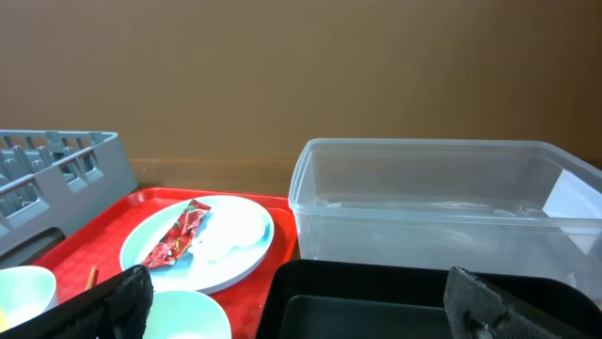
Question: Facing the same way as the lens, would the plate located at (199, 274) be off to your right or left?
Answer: Left.

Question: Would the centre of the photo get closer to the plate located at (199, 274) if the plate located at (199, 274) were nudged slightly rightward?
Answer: Yes.

